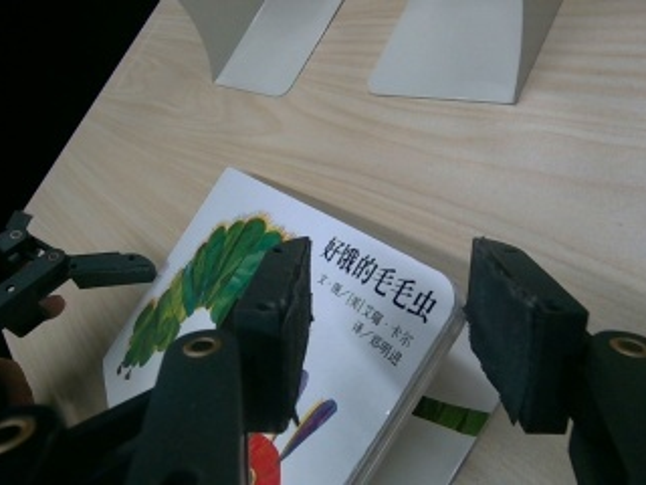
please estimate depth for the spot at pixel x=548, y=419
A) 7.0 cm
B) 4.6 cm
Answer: A) 7.0 cm
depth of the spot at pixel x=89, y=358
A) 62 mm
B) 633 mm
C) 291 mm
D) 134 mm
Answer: C) 291 mm
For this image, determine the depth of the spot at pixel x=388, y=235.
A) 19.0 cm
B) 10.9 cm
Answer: A) 19.0 cm
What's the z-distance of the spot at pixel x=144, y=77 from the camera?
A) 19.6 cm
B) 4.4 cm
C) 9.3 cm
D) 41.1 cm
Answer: D) 41.1 cm
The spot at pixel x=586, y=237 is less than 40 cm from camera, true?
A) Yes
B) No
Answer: A) Yes
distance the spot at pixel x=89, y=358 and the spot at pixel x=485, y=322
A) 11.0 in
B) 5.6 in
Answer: A) 11.0 in
